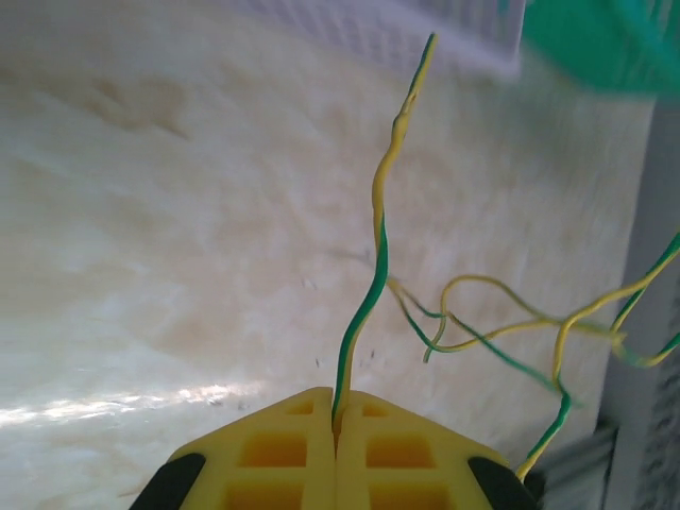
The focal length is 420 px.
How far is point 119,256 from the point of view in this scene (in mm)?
193

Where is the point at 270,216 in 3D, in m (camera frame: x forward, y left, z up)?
(0.235, 0.035, 0.024)

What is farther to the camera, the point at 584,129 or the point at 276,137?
the point at 584,129

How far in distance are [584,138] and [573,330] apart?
0.214 metres

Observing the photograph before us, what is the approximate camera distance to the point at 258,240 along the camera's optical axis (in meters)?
0.233

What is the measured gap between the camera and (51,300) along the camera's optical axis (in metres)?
0.180

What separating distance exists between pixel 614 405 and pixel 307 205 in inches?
23.90

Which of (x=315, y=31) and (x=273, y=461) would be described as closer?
(x=273, y=461)

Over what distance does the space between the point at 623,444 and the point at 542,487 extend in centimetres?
21.6

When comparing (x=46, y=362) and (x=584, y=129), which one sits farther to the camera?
(x=584, y=129)

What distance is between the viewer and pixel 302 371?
0.861 feet

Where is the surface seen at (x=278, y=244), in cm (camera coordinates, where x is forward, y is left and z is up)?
(24.1, 3.1, 0.8)

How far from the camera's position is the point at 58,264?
0.590 ft

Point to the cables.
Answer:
(381, 256)

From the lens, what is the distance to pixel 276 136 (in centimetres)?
23.1

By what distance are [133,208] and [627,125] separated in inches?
21.45

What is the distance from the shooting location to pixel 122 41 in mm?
182

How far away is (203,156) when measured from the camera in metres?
0.209
